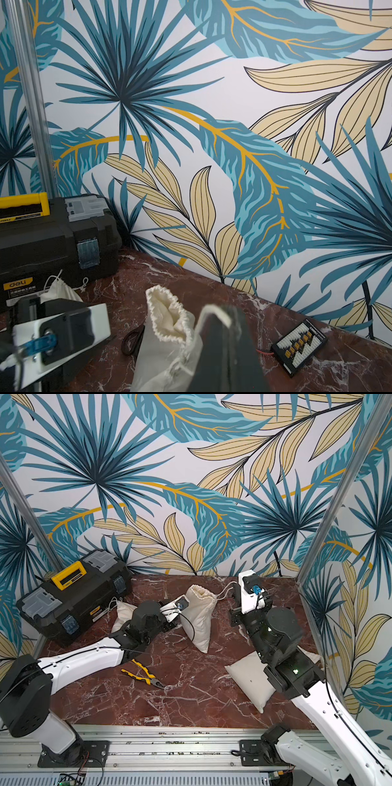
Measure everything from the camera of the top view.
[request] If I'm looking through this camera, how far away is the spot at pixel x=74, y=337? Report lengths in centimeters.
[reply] About 21.5 centimeters.
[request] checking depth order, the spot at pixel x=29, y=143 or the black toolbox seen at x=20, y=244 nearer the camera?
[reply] The black toolbox seen at x=20, y=244, by the look of it.
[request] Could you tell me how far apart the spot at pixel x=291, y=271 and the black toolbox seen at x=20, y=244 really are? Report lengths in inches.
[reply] I'd say 26.5 inches.
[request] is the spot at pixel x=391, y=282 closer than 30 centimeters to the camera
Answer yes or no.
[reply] no
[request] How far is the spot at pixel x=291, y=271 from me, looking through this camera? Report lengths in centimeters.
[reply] Close to 60.5 centimeters.
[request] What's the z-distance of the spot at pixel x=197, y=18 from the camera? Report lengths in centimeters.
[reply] Close to 50.5 centimeters.
